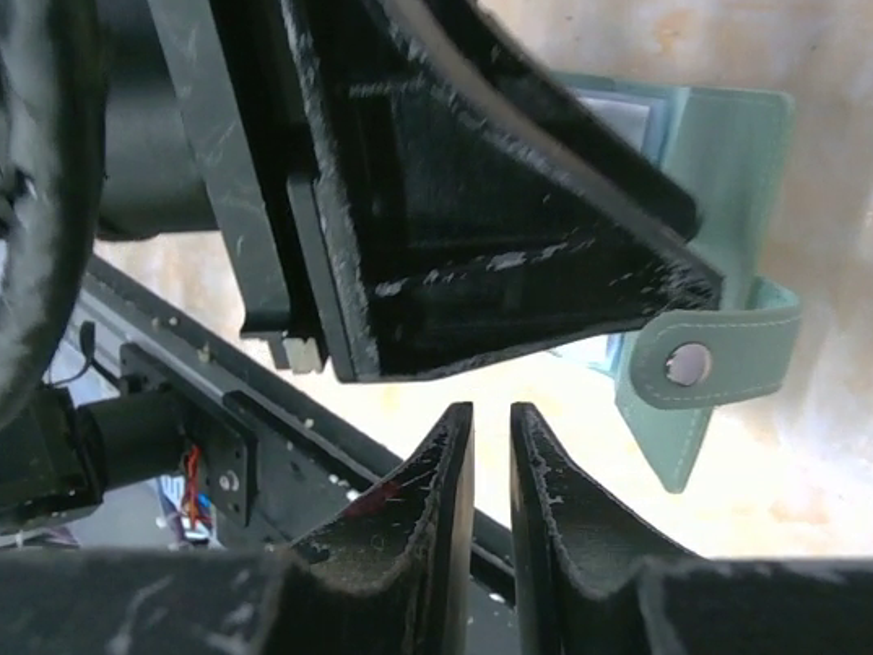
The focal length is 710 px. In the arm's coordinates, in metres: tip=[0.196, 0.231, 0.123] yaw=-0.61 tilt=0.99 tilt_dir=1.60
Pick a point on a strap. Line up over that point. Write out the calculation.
Strap: pixel (709, 361)
Going straight down, the gripper lands at: (723, 346)
Error right in the picture: about 0.027 m
Error up in the picture: about 0.008 m, ignoring height (the point only appears below the landing spot because of the viewpoint)
Picture right, in the arm's axes = (cos(yaw), sin(yaw)) = (cos(-0.61), sin(-0.61)) = (0.820, -0.573)
Picture up, in the arm's axes = (-sin(yaw), cos(yaw)) = (0.573, 0.820)
Move = error right * picture right + error up * picture up = 0.027 * (0.820, -0.573) + 0.008 * (0.573, 0.820) = (0.027, -0.009) m
Target = tip + move = (0.196, 0.231) + (0.027, -0.009) = (0.223, 0.222) m
Distance to move = sqrt(0.027^2 + (-0.009)^2) = 0.028 m
Already lined up (within 0.02 m)? 0.028 >= 0.02, so no
